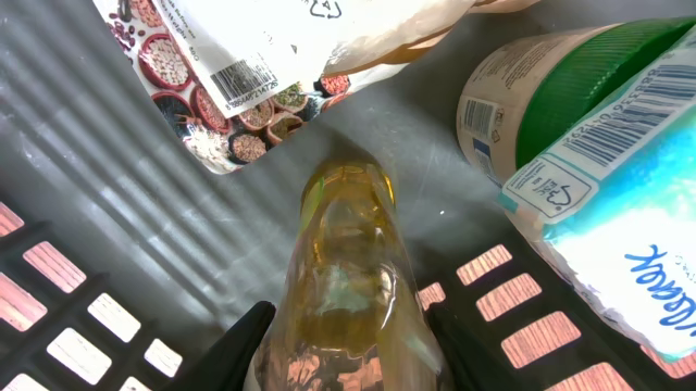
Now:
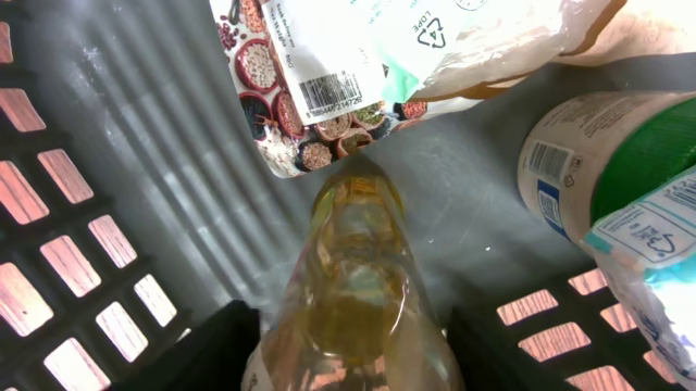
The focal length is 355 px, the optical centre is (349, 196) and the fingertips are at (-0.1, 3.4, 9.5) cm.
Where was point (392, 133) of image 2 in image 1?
[322, 111]
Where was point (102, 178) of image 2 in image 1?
[31, 205]
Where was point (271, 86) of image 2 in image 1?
[185, 82]
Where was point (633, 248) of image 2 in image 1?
[534, 204]
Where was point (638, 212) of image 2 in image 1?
[541, 165]
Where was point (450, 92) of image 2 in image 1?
[370, 61]
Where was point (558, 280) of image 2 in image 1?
[512, 234]
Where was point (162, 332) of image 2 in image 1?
[127, 349]
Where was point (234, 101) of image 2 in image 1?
[150, 104]
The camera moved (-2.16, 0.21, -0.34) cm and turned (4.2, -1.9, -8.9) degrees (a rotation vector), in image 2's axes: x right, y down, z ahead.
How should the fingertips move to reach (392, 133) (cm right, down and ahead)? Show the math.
In image 1: (322, 111)
Lens distortion: small
Without the rotation = (322, 111) rotated by (-4.2, 1.9, 8.9) degrees = (345, 136)
Shift in x = 345 - 392 = -47 px
Pixels from centre = 345 - 349 = -4 px
Depth = (focal length * move right - pixels from centre * move ahead) / shift = (355 * (-2.16) - (-4) * (-0.34)) / (-47) = (-766.8 - 1.36) / (-47) = -768.16 / (-47) = 16.3 cm
Right of the camera = (x - centre x) * depth / focal length = (392 - 349) * 16.3 / 355 = 2.0 cm
Down from the camera = (y - centre y) * depth / focal length = (133 - 196) * 16.3 / 355 = -2.9 cm
From the fingertips = (right, down, depth) - fingertips = (2.0, -2.9, 16.3) - (-0.1, 3.4, 9.5) = (2.1, -6.3, 6.8) cm
Would the fingertips close on that exact spot? no
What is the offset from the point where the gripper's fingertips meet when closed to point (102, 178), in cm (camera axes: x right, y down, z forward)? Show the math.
In image 1: (31, 205)
Lens distortion: small
Without the rotation = (31, 205) rotated by (-4.2, 1.9, 8.9) degrees = (52, 183)
Shift in x = 52 - 102 = -50 px
Pixels from centre = 52 - 349 = -297 px
Depth = (focal length * move right - pixels from centre * move ahead) / shift = (355 * (-2.16) - (-297) * (-0.34)) / (-50) = (-766.8 - 100.98) / (-50) = -867.78 / (-50) = 17.4 cm
Right of the camera = (x - centre x) * depth / focal length = (102 - 349) * 17.4 / 355 = -12.1 cm
Down from the camera = (y - centre y) * depth / focal length = (178 - 196) * 17.4 / 355 = -0.9 cm
From the fingertips = (right, down, depth) - fingertips = (-12.1, -0.9, 17.4) - (-0.1, 3.4, 9.5) = (-12.0, -4.3, 7.9) cm
Would the fingertips close on that exact spot? no
